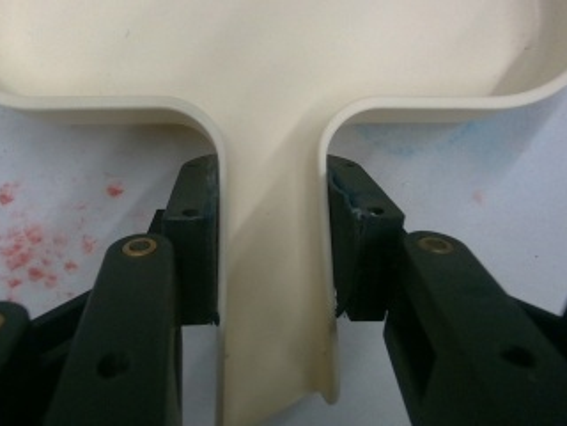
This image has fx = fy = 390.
- the surface at (287, 158) z distance from camera: 106 mm
- depth reading for the surface at (376, 377): 120 mm
- lens-to-surface at (2, 249) distance: 107 mm
- camera-to-surface at (50, 52) distance: 100 mm
- the surface at (280, 283) to the surface at (71, 194) straight line: 68 mm
- distance from the surface at (2, 249) to the surface at (287, 158): 88 mm
